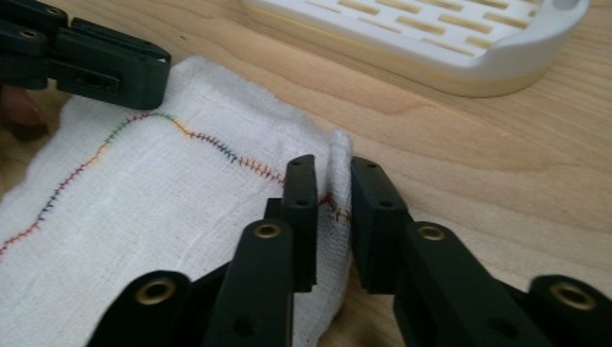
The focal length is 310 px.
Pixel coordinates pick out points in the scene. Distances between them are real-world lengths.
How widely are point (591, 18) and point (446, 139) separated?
9.7 centimetres

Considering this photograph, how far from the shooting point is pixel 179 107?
14.4cm

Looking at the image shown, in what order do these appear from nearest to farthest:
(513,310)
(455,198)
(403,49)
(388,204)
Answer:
(513,310) → (388,204) → (455,198) → (403,49)

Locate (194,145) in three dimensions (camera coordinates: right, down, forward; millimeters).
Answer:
(-43, -11, 122)

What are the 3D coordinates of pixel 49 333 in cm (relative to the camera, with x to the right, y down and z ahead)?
(-7.4, 4.6, 9.0)

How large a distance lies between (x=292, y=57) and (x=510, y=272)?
0.420ft

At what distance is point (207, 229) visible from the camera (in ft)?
0.323

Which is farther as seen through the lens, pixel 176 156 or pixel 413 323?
pixel 176 156

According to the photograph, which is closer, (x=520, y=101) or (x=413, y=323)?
(x=413, y=323)

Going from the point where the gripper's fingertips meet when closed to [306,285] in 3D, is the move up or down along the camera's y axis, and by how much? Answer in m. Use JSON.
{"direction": "down", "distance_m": 0.021}

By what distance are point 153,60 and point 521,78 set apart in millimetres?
150

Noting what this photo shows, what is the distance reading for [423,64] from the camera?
12.7cm

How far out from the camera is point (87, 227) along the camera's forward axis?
12.1 centimetres

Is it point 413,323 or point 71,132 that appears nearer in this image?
point 413,323

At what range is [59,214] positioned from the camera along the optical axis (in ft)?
0.413

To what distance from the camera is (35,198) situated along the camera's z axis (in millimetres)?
132

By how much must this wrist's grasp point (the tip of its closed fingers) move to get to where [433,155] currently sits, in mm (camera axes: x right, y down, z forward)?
(39, -13, 6)

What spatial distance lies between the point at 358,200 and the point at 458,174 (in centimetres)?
5.0

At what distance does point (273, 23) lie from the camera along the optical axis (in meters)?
0.167

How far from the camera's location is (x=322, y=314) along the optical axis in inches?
3.21

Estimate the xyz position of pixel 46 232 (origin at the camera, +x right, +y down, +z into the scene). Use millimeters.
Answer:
(-102, 23, 123)

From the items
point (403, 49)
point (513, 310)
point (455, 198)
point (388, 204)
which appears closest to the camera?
point (513, 310)

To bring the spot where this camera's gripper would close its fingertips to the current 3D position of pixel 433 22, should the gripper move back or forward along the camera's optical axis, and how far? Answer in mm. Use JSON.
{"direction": "forward", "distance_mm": 25}

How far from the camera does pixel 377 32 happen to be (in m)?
0.136

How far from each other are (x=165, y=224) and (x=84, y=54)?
8.0cm

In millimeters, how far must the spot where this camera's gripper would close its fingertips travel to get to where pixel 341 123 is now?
34
